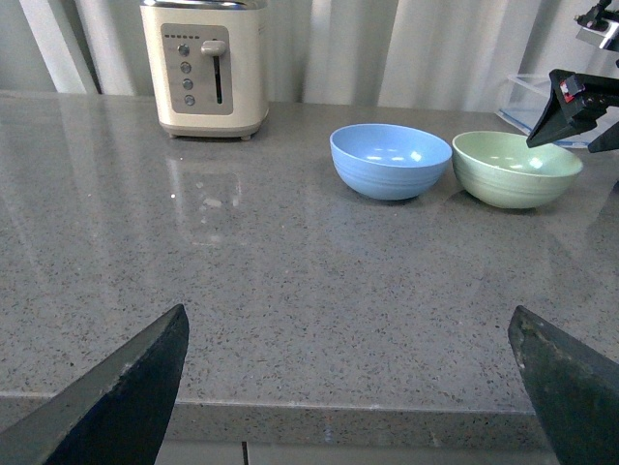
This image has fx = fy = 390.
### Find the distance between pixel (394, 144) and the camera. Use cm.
approx. 49 cm

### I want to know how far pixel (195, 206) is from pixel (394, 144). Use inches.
approx. 10 in

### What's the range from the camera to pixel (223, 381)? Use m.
approx. 0.23 m

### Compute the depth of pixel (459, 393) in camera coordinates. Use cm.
approx. 23 cm

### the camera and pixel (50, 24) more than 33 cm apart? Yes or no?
yes

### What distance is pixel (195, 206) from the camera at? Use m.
approx. 0.41 m

